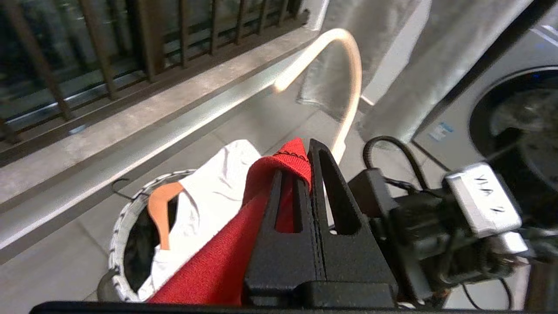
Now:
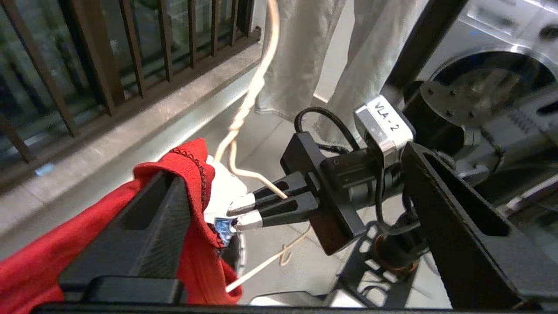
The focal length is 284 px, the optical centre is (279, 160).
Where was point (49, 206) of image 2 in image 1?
[80, 166]
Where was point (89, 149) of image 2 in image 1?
[124, 114]
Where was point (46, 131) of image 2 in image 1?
[85, 90]
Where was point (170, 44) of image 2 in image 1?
[218, 16]
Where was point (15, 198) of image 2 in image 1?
[50, 152]
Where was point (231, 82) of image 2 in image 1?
[272, 64]
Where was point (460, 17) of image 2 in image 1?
[535, 27]
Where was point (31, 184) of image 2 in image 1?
[65, 141]
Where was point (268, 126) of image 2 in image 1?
[302, 115]
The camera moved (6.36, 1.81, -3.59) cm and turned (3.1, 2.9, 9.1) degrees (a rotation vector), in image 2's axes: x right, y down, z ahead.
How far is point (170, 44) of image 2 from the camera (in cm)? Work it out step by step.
Match in image 1: (218, 16)
Lens distortion: small
Corrected for the turn = (218, 16) rotated by (-3.1, -2.9, -9.1) degrees = (184, 45)
Parallax in x = 184 - 170 = 14 px
Pixels from centre = 184 - 279 = -95 px
Depth = (focal length * move right - pixels from centre * move ahead) / parallax = (284 * 6.36 - (-95) * (-3.59)) / 14 = (1806.24 - 341.05) / 14 = 1465.19 / 14 = 104.7 cm
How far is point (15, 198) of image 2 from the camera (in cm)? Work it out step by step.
Match in image 1: (50, 152)
Lens distortion: small
Corrected for the turn = (50, 152) rotated by (-3.1, -2.9, -9.1) degrees = (27, 207)
Parallax in x = 27 - 15 = 12 px
Pixels from centre = 27 - 279 = -252 px
Depth = (focal length * move right - pixels from centre * move ahead) / parallax = (284 * 6.36 - (-252) * (-3.59)) / 12 = (1806.24 - 904.68) / 12 = 901.56 / 12 = 75.1 cm
